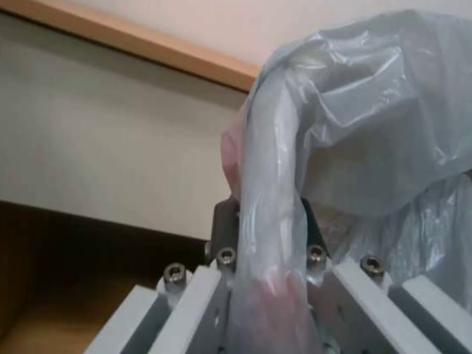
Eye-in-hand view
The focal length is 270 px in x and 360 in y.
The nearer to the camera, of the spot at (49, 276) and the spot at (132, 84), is the spot at (132, 84).
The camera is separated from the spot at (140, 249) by 64.7 cm.
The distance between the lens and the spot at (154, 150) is 30.6 cm.
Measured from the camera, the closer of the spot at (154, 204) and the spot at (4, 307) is the spot at (154, 204).
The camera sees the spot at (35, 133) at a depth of 28.3 cm.
